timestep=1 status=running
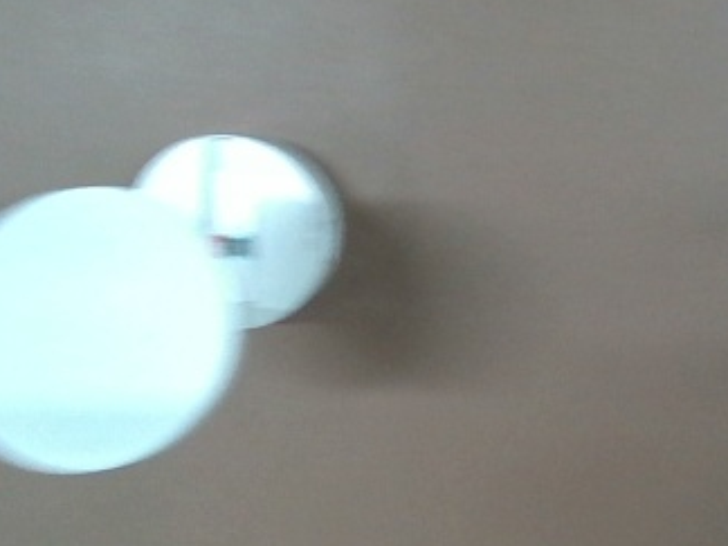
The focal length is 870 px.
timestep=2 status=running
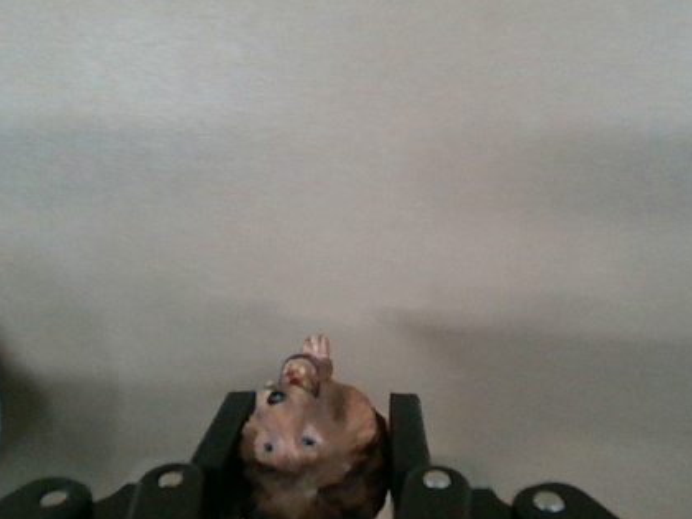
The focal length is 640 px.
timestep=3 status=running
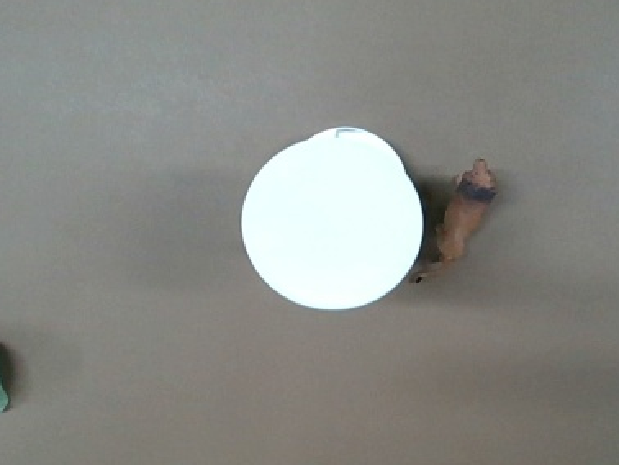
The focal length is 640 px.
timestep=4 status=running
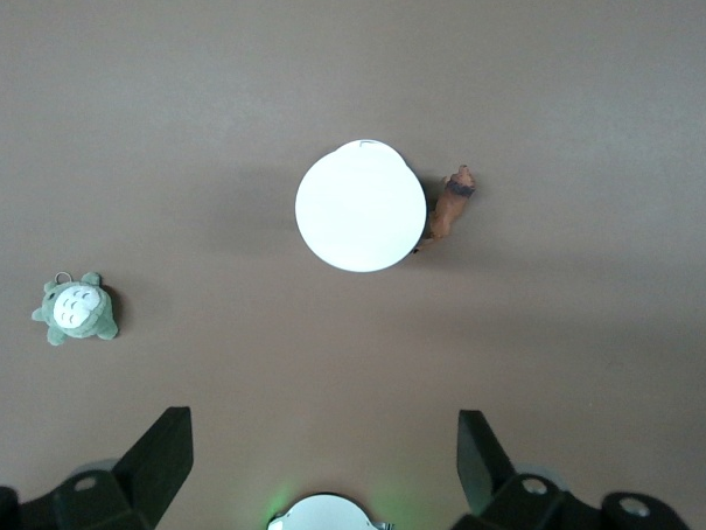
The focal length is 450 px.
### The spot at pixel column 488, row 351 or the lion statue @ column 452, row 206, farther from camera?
The spot at pixel column 488, row 351.

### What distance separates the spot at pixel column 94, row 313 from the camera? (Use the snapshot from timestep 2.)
Around 25.6 cm.

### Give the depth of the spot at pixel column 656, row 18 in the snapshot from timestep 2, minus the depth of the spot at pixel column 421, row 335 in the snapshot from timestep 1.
-36.7 cm.

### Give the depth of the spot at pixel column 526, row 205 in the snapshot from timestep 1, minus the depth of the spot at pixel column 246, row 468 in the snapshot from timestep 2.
40.8 cm.

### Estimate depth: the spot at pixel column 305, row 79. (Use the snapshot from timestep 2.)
Around 22.3 cm.

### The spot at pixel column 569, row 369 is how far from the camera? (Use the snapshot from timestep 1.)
Around 55.5 cm.

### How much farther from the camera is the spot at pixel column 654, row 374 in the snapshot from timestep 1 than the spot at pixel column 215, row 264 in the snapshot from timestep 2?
30.2 cm.

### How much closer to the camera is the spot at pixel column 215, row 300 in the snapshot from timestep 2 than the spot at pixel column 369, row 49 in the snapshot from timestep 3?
36.3 cm.

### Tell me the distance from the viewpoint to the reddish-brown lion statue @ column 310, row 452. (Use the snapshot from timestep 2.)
Around 12.4 cm.

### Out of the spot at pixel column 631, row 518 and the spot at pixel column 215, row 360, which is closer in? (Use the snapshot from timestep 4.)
The spot at pixel column 631, row 518.

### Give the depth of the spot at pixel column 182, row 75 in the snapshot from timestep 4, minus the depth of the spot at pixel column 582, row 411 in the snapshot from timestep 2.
35.9 cm.

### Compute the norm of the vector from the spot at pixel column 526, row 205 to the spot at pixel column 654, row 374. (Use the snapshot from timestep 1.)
Around 13.9 cm.

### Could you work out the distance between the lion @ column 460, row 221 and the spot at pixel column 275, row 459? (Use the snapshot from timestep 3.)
Around 31.7 cm.

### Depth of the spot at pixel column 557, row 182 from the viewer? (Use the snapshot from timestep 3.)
Around 60.3 cm.

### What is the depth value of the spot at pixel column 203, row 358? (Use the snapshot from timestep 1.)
Around 35.9 cm.

